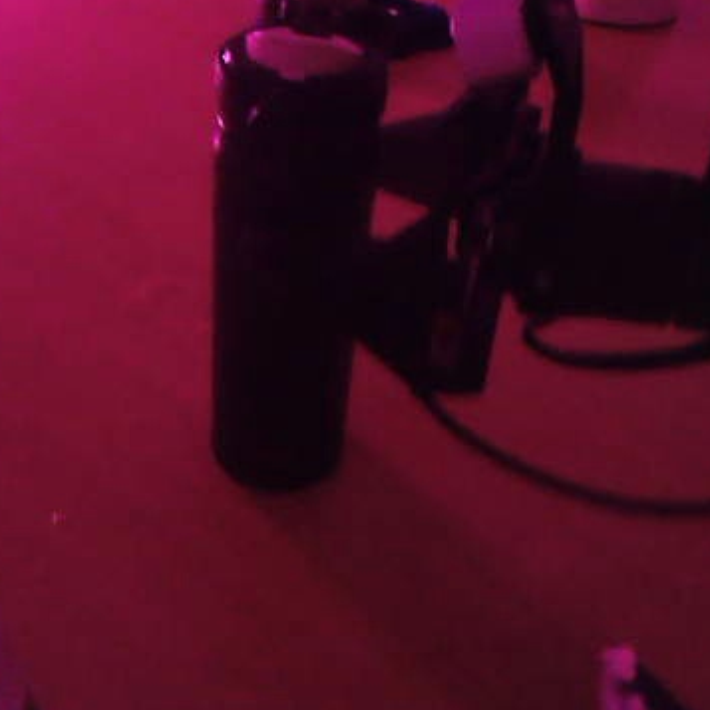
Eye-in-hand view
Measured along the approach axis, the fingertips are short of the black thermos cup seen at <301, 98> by 24cm.
